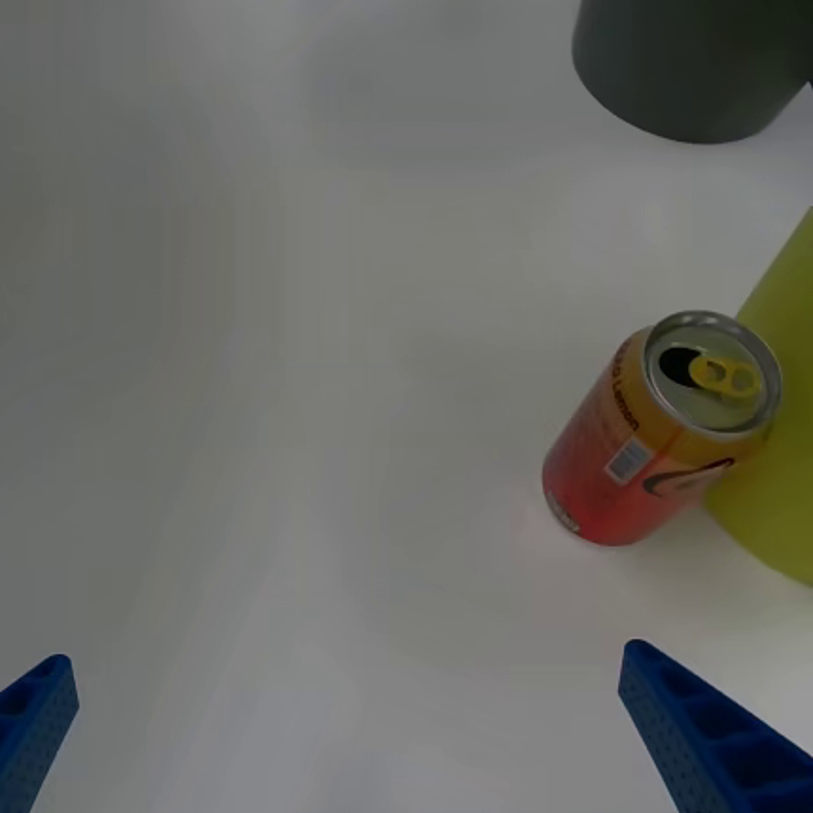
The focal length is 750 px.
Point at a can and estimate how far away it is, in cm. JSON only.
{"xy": [670, 413], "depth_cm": 26.9}
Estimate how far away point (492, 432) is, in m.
0.391
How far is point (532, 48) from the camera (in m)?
0.534
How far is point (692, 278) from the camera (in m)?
0.447
